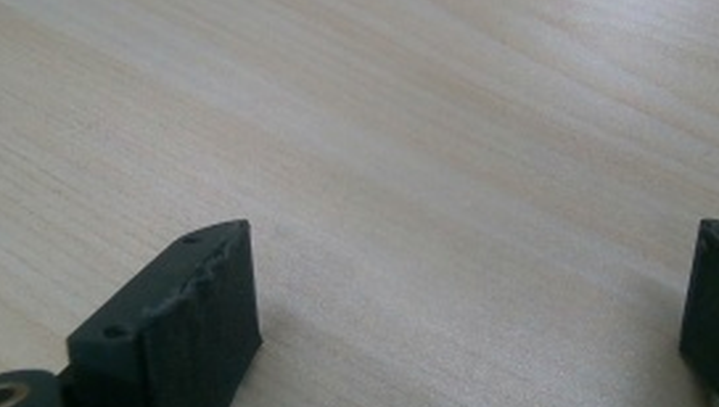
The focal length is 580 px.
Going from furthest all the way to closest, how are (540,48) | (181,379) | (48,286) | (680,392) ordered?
1. (540,48)
2. (48,286)
3. (680,392)
4. (181,379)

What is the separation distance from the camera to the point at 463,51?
141mm

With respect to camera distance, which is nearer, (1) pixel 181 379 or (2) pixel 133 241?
(1) pixel 181 379

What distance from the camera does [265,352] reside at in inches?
4.27

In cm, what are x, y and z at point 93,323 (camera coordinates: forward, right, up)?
(6.5, -2.8, -1.3)

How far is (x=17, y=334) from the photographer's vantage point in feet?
0.376

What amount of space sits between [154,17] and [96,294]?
75mm

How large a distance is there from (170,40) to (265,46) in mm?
24

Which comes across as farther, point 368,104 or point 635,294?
point 368,104

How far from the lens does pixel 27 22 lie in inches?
6.16

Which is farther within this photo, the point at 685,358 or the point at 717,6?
the point at 717,6

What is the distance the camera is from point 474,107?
0.132m

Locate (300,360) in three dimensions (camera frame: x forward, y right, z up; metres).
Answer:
(0.107, -0.011, -0.029)

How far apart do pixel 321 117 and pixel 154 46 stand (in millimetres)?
49

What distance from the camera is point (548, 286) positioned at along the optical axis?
0.109 m

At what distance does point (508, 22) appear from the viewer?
14.4 cm

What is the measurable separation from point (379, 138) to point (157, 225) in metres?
0.050

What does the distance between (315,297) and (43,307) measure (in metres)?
0.053

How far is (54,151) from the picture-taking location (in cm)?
13.5

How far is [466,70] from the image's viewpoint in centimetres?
13.8

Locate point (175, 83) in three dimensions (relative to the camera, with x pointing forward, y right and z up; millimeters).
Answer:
(142, -43, 29)

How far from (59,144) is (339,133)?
0.207 ft

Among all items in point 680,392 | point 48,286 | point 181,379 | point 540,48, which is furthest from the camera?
point 540,48
